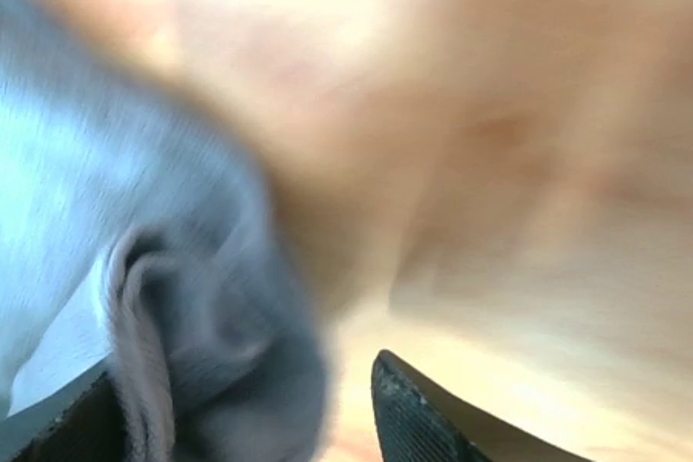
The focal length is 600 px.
From the camera, how far is the large plain grey terry towel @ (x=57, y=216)? -> 192 mm.
Can you see if the large plain grey terry towel is left of the fingertips? Answer yes or no. -> Yes.
